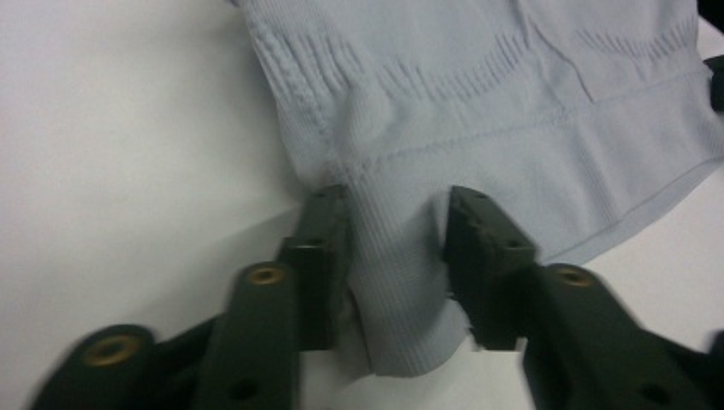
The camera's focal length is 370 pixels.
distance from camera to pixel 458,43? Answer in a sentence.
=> The range from the camera to pixel 458,43 is 17.7cm.
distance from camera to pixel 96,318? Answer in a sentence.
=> The range from the camera to pixel 96,318 is 9.8cm.
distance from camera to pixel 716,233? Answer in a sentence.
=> The range from the camera to pixel 716,233 is 20.4cm.
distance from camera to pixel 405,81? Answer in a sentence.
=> The range from the camera to pixel 405,81 is 15.5cm.
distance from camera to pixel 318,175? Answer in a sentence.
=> The range from the camera to pixel 318,175 is 11.4cm.
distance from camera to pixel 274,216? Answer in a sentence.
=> The range from the camera to pixel 274,216 is 12.8cm.
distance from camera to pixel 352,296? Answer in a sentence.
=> Pixel 352,296 is at a depth of 10.7cm.
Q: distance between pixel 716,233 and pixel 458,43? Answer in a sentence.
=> The real-world distance between pixel 716,233 and pixel 458,43 is approximately 17.9cm.
